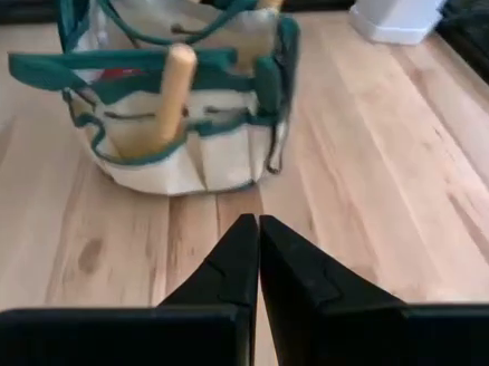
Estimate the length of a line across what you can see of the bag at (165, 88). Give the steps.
True size ≈ 18.8 cm
Endpoints: (14, 77), (290, 98)
Size in pixels = sqrt((290 - 14)^2 + (98 - 77)^2) = 277 px
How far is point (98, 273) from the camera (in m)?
0.30
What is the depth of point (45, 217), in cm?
33.6
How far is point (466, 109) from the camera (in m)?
0.43
